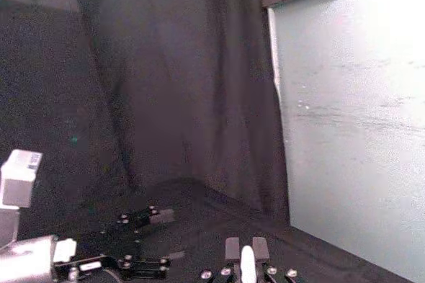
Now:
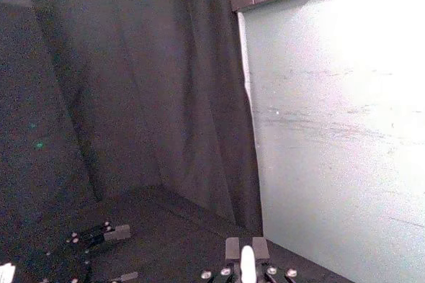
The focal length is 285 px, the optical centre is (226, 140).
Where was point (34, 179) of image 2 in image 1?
[77, 169]
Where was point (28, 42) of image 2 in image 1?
[73, 41]
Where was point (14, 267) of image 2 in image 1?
[75, 242]
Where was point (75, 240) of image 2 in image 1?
[125, 221]
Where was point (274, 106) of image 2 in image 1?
[303, 101]
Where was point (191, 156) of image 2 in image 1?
[220, 150]
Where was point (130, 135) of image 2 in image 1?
[163, 128]
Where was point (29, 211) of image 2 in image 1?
[72, 199]
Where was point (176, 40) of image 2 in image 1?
[207, 36]
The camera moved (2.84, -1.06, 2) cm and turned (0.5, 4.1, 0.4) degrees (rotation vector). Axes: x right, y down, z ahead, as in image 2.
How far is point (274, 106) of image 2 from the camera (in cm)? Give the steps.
Match in image 1: (303, 101)
Lens distortion: small
Corrected for the turn = (303, 101) rotated by (-0.5, -4.1, -0.4) degrees = (281, 104)
Disparity in x = 281 - 274 = 7 px, too small to triangulate
Estimated depth ~ 83.9 cm
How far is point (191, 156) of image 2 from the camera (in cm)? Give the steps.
Match in image 1: (220, 150)
Lens distortion: small
Corrected for the turn = (220, 150) rotated by (-0.5, -4.1, -0.4) degrees = (200, 153)
Disparity in x = 200 - 191 = 9 px, too small to triangulate
Estimated depth ~ 90.2 cm
